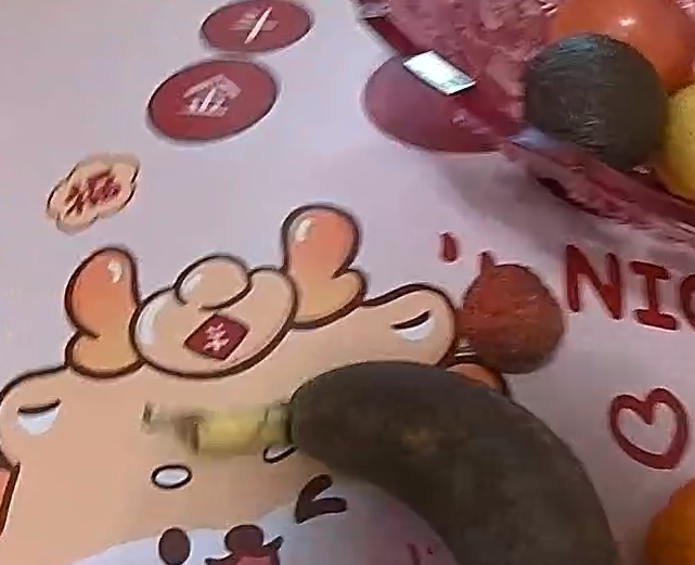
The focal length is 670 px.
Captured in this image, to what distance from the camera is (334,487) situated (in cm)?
17.4

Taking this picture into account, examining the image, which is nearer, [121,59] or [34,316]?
[34,316]

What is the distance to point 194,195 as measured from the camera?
242mm

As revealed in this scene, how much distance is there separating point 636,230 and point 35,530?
9.29 inches

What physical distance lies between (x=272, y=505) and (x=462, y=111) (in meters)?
0.12

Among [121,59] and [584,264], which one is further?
[121,59]

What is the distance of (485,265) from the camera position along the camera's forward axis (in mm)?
228

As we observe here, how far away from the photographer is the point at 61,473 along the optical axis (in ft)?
0.57

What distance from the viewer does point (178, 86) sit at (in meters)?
0.29

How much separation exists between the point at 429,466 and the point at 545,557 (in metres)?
0.03

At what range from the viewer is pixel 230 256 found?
0.22m

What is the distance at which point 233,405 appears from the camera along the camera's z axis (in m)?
0.19

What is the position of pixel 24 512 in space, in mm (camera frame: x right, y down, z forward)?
(-95, 56, 165)

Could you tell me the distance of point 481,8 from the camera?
1.011ft

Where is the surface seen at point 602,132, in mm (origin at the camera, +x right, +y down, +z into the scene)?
(81, -53, 209)

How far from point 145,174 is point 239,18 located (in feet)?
0.41

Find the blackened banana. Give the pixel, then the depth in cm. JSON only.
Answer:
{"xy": [524, 533], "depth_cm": 11.8}

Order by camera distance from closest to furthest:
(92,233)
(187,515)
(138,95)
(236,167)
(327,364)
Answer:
(187,515) → (327,364) → (92,233) → (236,167) → (138,95)
